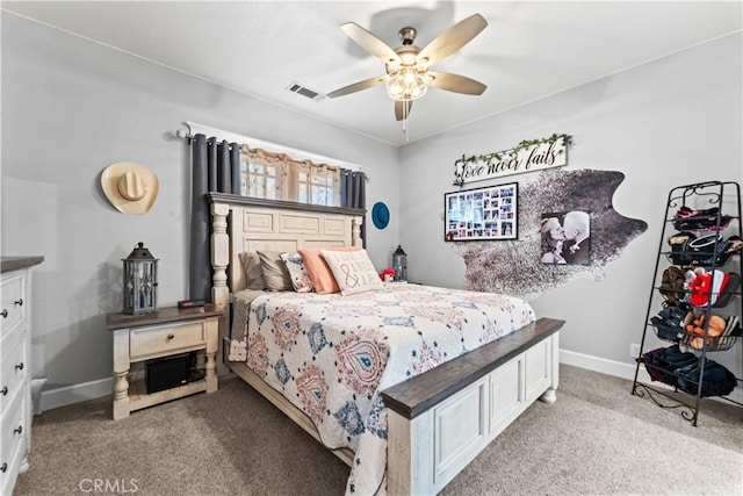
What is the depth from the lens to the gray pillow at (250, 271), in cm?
288.7
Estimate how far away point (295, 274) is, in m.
2.74
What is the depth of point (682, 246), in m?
2.27
